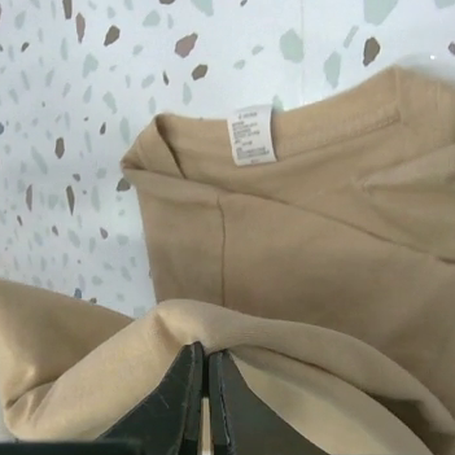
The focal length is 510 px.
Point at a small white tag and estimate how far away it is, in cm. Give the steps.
Location: (248, 125)
Edges: (249, 107), (253, 164)
Apparent size = sqrt((253 - 249)^2 + (164 - 107)^2) = 57 px
Actual size ≈ 3.3 cm
Depth = focal length * actual size / apparent size = 510 * 3.3 / 57 = 29.5 cm
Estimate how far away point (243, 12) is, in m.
0.289
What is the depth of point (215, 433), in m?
0.086
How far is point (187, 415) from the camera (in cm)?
9.2
